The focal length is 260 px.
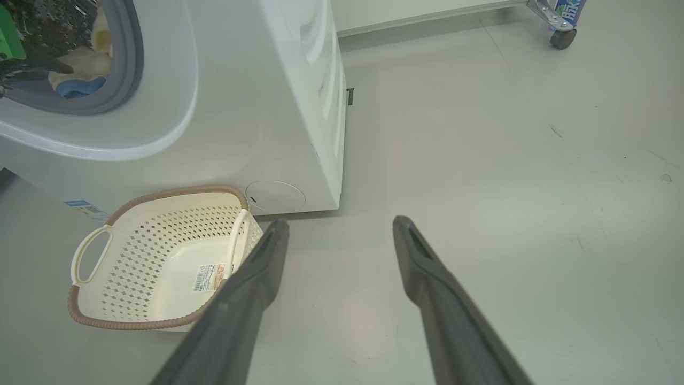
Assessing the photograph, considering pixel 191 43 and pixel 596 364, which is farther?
pixel 596 364

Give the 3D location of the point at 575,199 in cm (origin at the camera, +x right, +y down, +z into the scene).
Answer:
(41.0, 1.0, 45.8)

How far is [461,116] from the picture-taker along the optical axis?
24.63 inches

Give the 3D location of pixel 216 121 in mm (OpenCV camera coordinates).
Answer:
(-164, -93, 341)

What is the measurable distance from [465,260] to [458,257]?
0.039 ft

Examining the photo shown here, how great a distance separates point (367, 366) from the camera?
14.83 inches

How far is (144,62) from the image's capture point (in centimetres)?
29.6

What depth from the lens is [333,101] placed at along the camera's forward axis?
52.4 cm

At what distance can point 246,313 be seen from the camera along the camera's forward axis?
2.73 inches

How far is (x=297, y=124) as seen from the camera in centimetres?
34.1

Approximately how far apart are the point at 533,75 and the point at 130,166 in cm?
90.7

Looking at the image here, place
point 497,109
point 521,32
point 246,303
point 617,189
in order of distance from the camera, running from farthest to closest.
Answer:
point 521,32, point 497,109, point 617,189, point 246,303

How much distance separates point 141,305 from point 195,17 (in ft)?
1.699

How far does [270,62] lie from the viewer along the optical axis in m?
0.272

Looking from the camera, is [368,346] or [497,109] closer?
[368,346]

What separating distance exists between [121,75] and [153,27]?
0.089m

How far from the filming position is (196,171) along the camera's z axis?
42.8 centimetres
